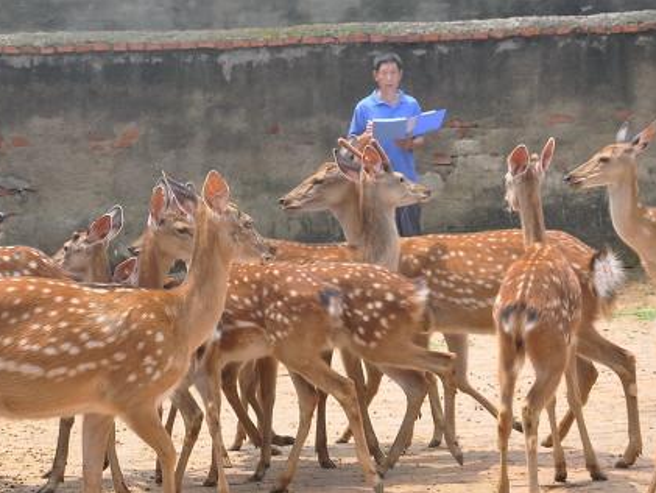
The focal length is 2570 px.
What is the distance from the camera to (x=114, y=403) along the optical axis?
458 inches

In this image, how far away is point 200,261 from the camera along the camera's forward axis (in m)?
12.6

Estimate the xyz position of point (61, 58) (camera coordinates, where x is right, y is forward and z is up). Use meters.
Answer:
(-2.57, 24.77, 1.81)

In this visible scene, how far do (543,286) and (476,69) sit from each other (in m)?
12.2

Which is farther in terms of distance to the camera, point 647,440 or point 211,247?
point 647,440

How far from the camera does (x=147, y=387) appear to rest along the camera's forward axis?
38.4ft

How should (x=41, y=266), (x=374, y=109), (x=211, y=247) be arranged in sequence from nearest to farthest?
(x=211, y=247) < (x=41, y=266) < (x=374, y=109)

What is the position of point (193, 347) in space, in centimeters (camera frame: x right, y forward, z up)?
(-64, 1222, -48)

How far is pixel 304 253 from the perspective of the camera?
16398 mm

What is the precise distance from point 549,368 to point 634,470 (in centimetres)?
171

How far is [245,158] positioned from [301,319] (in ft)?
35.8

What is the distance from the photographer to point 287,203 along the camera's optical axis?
17.3m

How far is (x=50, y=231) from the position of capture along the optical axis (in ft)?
80.7

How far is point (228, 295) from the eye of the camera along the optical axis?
46.7 ft

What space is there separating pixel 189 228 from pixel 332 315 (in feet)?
3.65

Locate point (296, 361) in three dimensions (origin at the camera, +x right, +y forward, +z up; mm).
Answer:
(-172, 14125, -631)

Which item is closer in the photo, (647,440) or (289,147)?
(647,440)

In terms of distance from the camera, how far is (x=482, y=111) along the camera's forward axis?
25083 millimetres

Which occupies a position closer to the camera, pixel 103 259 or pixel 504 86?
pixel 103 259

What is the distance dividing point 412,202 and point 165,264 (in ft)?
8.60

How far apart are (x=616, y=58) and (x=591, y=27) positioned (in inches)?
15.6

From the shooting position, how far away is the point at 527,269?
13.3 m

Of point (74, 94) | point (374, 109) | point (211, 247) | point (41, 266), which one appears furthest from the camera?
point (74, 94)
